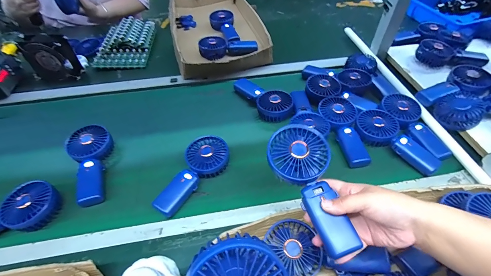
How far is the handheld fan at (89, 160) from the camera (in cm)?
53.6
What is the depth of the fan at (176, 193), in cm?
51.9
